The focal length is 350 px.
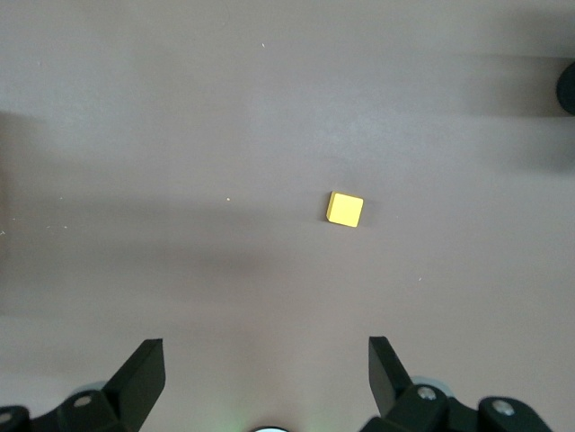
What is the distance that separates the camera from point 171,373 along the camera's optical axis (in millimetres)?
701

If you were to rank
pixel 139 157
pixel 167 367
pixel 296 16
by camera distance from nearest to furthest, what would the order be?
pixel 296 16
pixel 139 157
pixel 167 367

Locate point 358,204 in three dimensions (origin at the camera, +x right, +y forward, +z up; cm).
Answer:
(11.6, 59.1, 2.2)

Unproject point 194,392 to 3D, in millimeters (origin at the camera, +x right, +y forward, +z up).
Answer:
(-195, 708, -359)

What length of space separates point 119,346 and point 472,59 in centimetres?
84.9

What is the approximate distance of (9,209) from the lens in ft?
2.138

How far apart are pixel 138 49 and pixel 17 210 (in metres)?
0.378

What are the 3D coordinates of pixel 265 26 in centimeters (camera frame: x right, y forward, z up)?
(-4.1, 59.0, 32.6)

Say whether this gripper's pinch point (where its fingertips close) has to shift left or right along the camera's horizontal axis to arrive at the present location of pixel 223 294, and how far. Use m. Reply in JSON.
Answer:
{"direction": "left", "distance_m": 0.117}

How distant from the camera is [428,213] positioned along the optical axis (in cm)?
63.6

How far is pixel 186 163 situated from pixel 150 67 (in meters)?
0.175

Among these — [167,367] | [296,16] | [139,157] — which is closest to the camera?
[296,16]

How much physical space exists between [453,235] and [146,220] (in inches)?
22.49

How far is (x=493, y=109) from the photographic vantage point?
0.604 metres

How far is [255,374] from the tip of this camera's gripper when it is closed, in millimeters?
595

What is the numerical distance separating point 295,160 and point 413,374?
0.483 metres

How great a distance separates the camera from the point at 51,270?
2.198 feet

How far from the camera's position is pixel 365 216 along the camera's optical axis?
0.640m

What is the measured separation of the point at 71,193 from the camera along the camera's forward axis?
0.644m

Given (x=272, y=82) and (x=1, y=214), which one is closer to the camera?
(x=272, y=82)

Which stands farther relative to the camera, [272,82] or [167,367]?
[167,367]

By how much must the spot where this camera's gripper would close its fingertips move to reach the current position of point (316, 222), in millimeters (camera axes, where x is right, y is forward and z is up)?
(61, 480, 50)

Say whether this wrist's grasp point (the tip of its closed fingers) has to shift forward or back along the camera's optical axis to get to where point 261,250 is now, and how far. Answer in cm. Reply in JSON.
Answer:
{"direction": "forward", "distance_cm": 49.1}

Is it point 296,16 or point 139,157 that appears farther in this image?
point 139,157

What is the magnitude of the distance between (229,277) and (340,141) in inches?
12.86

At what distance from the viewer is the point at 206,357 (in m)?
0.693

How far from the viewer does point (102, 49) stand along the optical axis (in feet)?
1.970
